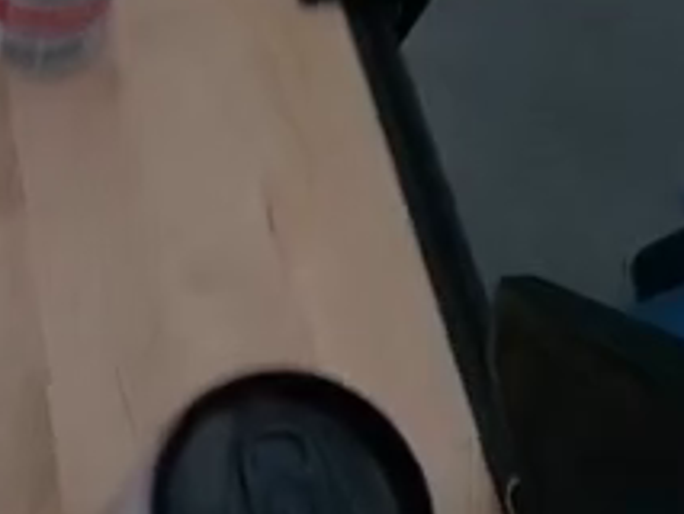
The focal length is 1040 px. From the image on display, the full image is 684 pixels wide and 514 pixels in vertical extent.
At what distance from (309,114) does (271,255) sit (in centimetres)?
6.7

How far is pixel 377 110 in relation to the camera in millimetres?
441

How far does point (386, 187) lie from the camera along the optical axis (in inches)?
16.76

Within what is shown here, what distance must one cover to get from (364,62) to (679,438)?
37.8 centimetres

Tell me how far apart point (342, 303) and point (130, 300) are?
80 mm

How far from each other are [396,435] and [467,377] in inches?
7.63

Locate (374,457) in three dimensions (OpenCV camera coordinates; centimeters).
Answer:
(0.5, 3.8, 20.8)

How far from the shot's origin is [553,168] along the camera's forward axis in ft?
5.004

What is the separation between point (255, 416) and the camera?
0.672 ft

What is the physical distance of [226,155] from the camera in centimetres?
40.7

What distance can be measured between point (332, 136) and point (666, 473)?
13.68 inches

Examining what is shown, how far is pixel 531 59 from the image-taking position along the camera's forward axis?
5.252 ft

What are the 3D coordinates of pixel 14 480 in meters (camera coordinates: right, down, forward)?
(-0.106, 0.073, 0.331)

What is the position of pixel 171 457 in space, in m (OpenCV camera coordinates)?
(-0.032, 0.037, 0.196)

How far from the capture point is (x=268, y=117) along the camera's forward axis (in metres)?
0.421

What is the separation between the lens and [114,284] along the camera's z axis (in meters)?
0.370

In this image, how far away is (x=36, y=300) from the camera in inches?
14.09
